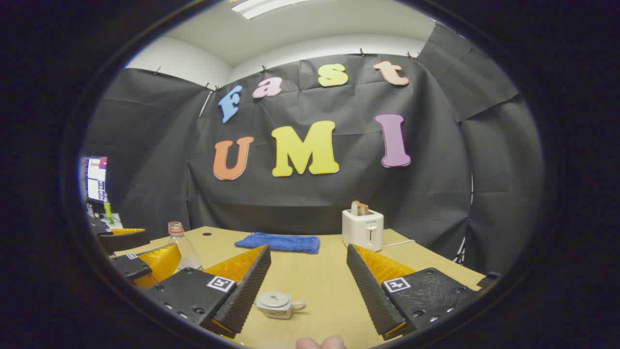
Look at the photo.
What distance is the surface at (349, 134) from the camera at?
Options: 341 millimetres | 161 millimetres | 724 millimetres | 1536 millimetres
724 millimetres
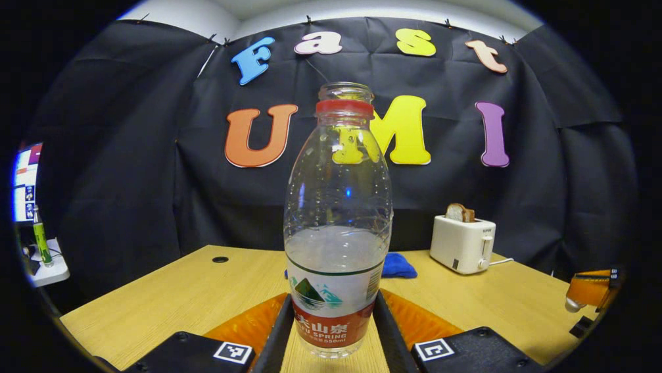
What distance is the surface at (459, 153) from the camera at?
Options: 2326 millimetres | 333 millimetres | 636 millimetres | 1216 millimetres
636 millimetres
